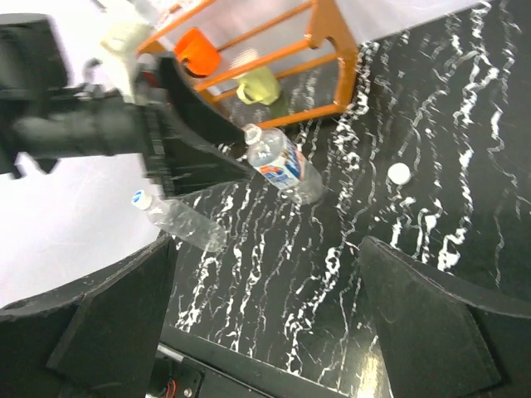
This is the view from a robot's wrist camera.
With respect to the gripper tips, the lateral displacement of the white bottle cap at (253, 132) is 0.021 m left.
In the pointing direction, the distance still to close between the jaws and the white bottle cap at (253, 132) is 0.327 m.
